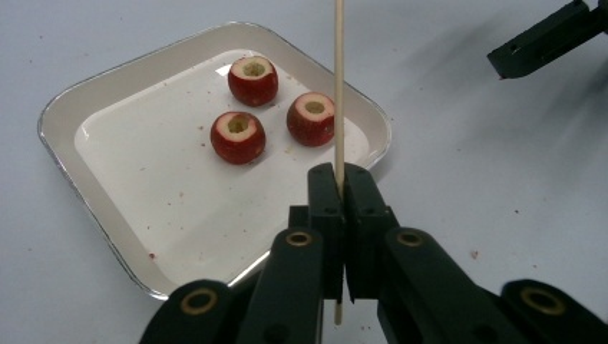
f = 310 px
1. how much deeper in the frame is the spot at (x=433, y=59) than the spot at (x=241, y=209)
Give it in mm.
86 mm
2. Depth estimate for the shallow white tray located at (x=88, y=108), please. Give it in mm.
183 mm
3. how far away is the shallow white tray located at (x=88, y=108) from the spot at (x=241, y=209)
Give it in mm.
115 mm
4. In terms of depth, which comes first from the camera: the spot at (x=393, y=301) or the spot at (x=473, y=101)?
the spot at (x=393, y=301)
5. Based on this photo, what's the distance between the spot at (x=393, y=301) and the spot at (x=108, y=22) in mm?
286 mm
